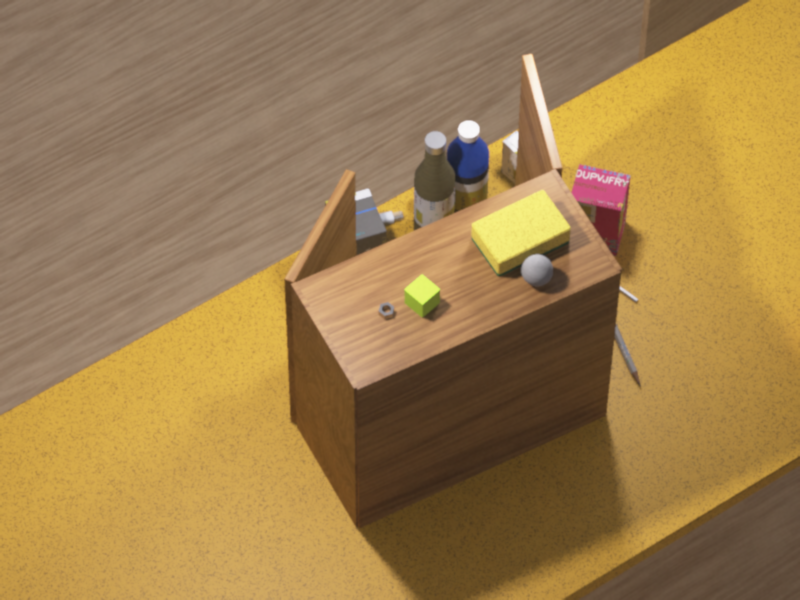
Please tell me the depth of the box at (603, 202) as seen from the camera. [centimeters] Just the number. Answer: 516
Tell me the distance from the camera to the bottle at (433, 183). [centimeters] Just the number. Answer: 514
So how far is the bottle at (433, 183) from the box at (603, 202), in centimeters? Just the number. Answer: 25
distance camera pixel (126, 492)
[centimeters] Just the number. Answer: 504
